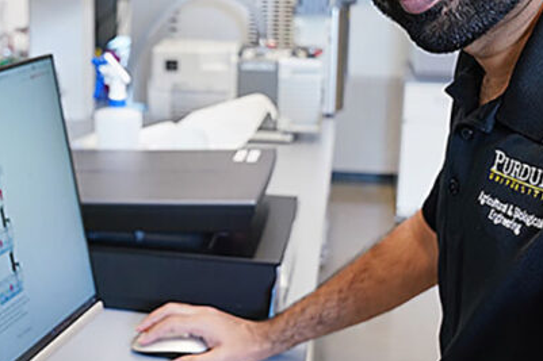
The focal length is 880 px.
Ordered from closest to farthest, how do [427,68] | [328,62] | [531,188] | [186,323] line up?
[531,188]
[186,323]
[328,62]
[427,68]

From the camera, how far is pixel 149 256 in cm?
129

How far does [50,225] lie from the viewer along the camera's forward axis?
3.45 feet

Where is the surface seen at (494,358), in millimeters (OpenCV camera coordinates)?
(253, 203, 1050)

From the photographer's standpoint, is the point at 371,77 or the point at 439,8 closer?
the point at 439,8

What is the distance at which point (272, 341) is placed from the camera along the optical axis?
122cm

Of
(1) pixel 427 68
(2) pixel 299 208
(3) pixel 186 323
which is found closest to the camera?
(3) pixel 186 323

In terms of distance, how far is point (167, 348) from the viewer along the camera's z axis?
1.21m

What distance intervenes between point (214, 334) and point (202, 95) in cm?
132

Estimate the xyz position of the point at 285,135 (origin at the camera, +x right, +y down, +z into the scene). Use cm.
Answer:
(4, -12, 243)

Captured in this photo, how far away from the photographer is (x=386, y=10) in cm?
105

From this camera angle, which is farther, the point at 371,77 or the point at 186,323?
the point at 371,77

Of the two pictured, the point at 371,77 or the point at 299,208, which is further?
the point at 371,77

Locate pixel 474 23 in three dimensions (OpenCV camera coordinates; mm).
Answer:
(227, -177, 1004)

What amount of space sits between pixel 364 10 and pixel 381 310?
10.2ft

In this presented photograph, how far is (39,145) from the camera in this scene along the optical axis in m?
1.03

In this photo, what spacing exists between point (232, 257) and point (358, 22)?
3125mm

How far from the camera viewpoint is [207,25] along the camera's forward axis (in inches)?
105

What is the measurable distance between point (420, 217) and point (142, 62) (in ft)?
4.98

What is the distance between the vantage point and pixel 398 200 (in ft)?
13.0

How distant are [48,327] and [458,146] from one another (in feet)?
1.80

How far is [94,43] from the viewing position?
2592 millimetres

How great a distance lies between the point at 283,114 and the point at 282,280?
1.06 metres
